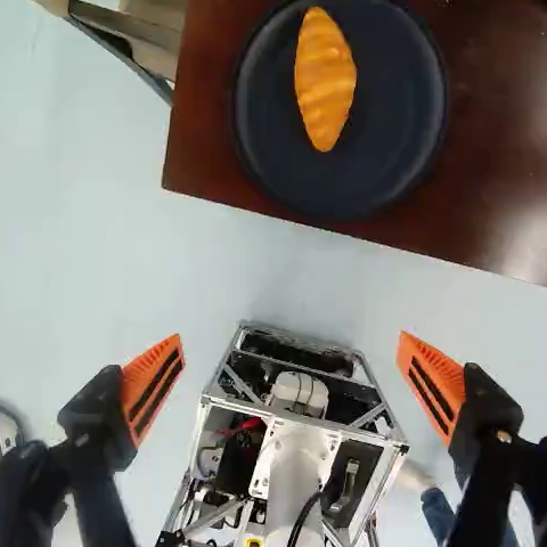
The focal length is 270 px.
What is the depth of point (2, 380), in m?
1.282
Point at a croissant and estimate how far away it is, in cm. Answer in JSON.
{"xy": [326, 80], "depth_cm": 29.2}
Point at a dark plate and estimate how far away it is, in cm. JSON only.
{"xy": [393, 137], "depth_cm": 34.5}
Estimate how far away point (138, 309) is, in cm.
115.8
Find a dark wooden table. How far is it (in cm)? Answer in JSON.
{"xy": [473, 171], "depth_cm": 35.6}
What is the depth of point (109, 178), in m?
1.022
